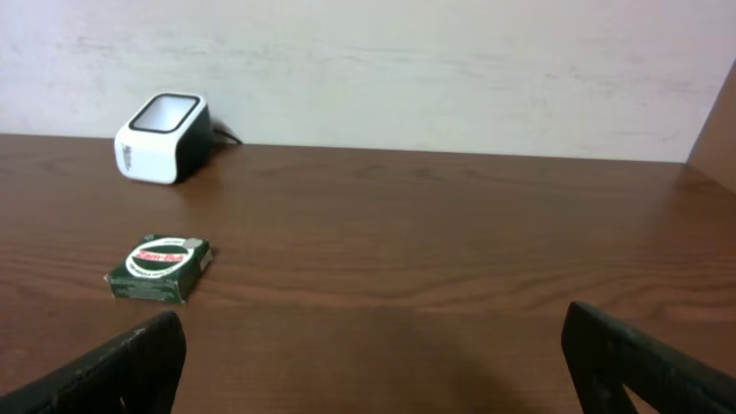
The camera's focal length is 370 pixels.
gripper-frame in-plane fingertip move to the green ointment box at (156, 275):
17.6 centimetres to the left; 11.2 centimetres down
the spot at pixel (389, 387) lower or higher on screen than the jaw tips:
lower
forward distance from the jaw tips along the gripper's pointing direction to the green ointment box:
18.6 centimetres
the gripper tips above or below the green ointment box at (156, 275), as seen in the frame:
below
